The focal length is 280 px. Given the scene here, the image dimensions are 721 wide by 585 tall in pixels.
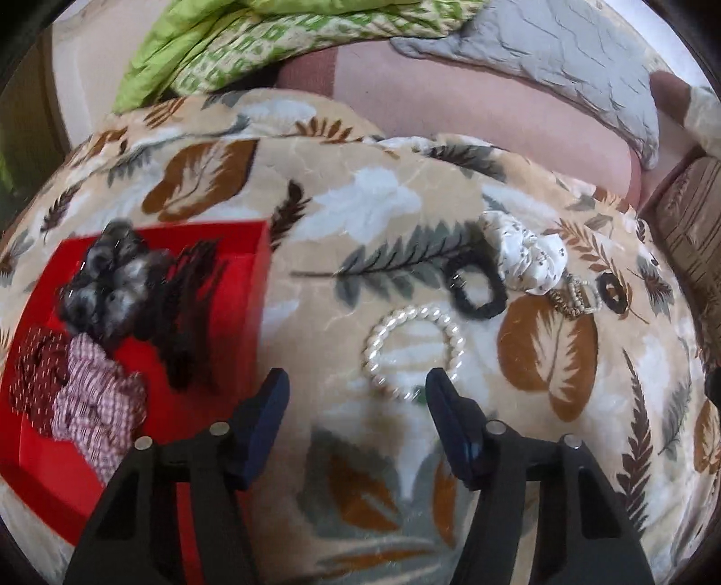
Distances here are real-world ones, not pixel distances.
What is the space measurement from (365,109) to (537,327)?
35.4 cm

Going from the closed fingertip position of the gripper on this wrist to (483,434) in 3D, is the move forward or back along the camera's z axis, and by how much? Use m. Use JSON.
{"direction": "back", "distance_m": 0.058}

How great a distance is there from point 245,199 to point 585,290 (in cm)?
37.0

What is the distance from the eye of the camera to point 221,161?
23.6cm

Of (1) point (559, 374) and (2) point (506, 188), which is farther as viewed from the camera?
(2) point (506, 188)

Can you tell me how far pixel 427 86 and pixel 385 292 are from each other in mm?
335

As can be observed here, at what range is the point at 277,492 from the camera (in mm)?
117

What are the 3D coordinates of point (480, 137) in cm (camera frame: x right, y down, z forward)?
(18.8, -25.3, 34.1)

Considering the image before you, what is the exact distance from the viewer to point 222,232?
0.183 m

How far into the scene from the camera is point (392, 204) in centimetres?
25.4

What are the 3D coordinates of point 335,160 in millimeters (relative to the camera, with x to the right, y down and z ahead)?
(-23, -143, 252)

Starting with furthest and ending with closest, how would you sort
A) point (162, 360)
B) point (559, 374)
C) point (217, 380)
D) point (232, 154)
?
point (232, 154), point (559, 374), point (217, 380), point (162, 360)

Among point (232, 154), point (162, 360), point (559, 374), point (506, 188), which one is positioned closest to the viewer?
point (162, 360)

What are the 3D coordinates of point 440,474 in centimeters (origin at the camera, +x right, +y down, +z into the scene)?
(4.6, 9.6, 12.8)

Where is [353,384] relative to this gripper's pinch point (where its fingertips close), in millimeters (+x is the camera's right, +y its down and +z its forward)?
(-3, 13, 28)

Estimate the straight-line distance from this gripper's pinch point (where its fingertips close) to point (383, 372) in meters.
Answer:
0.038

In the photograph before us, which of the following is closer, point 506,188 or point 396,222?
point 396,222

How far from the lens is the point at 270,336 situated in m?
0.170

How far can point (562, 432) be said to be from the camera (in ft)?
0.471

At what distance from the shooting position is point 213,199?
0.245m

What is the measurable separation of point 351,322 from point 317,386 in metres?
0.048

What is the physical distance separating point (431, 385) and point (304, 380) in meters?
0.079

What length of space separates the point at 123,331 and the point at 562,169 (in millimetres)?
620

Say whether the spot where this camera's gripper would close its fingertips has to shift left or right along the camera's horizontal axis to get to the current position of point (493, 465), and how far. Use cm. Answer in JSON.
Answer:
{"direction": "right", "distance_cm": 3.8}

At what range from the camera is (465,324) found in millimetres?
187

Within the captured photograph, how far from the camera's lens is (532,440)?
0.067m

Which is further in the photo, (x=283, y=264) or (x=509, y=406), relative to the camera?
(x=283, y=264)
